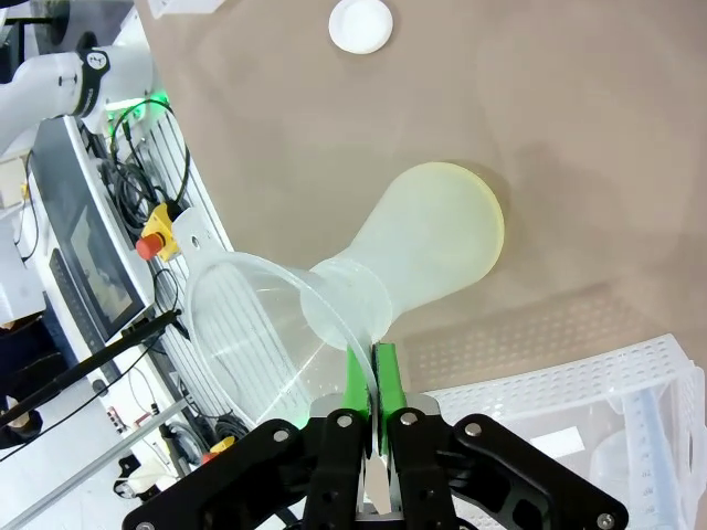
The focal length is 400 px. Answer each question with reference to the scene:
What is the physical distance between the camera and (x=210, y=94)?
0.389m

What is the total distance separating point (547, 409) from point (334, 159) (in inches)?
10.75

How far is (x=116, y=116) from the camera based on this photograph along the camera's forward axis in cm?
58.9

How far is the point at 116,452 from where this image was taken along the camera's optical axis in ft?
2.302

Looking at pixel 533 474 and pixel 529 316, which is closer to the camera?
pixel 533 474

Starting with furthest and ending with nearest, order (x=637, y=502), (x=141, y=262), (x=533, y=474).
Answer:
(x=141, y=262), (x=637, y=502), (x=533, y=474)

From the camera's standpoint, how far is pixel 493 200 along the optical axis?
295 mm

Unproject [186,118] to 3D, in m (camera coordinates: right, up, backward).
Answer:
(-0.198, 0.179, -0.416)

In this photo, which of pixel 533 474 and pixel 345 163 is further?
pixel 345 163

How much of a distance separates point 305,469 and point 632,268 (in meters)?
0.289

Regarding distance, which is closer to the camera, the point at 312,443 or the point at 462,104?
the point at 312,443

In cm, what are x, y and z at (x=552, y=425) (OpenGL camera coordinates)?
(19.2, -15.0, -33.8)

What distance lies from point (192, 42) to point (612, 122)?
0.426 metres

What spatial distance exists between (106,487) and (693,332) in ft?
9.154

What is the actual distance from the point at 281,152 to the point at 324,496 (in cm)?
34.5

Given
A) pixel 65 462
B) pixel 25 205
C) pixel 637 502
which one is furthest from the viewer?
pixel 65 462

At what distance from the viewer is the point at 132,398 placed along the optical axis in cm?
97.1

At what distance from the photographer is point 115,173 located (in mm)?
698

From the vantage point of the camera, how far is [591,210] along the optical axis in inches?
10.44

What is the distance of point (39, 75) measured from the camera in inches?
16.12

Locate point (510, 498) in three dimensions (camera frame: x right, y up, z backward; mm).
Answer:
(38, -56, -82)

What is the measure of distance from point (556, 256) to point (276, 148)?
27.3cm

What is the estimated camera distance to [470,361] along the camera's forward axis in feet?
1.174
